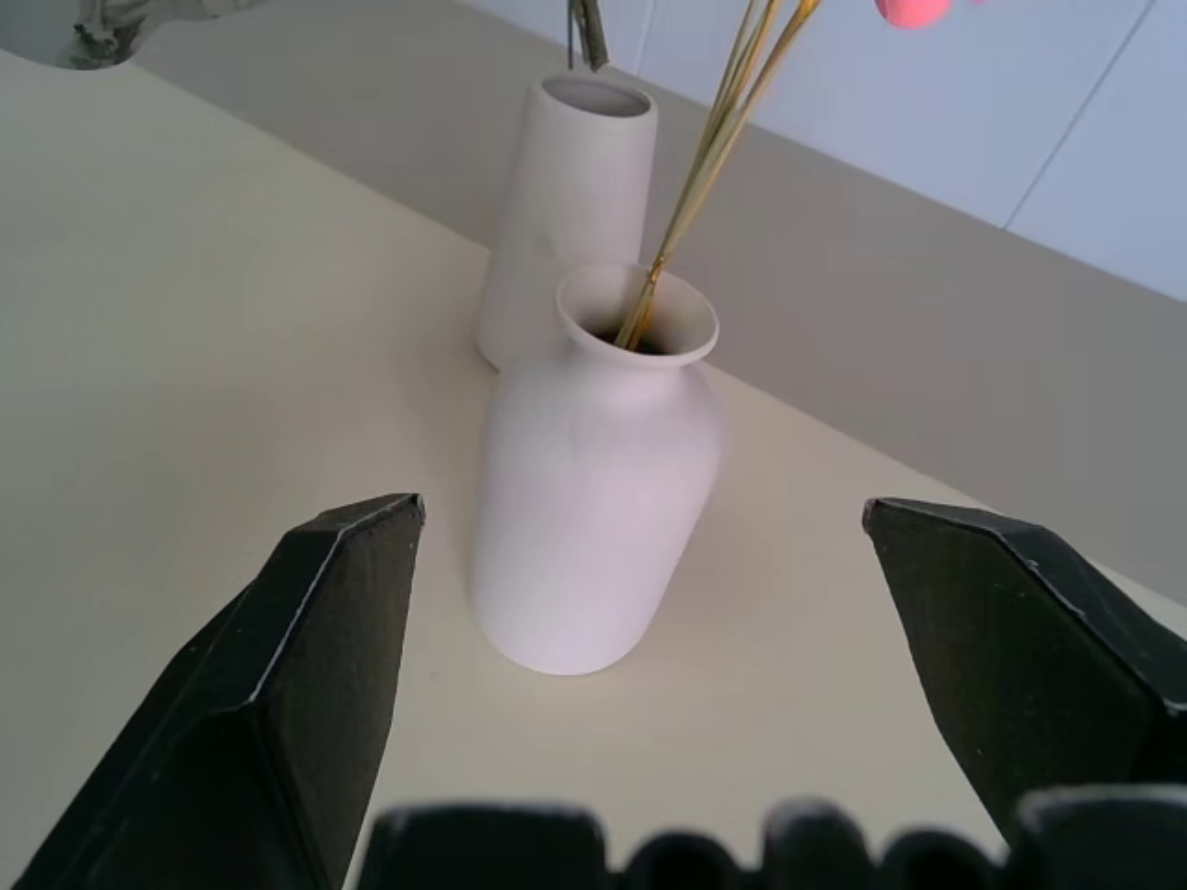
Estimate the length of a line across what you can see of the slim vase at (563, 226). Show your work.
Real span ~ 7.0 cm
Opposite edges: (502, 212), (639, 244)
Span in pixels = sqrt((639 - 502)**2 + (244 - 212)**2) = 141 px
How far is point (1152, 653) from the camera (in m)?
0.061
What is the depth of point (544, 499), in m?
0.227
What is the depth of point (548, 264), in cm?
34.0
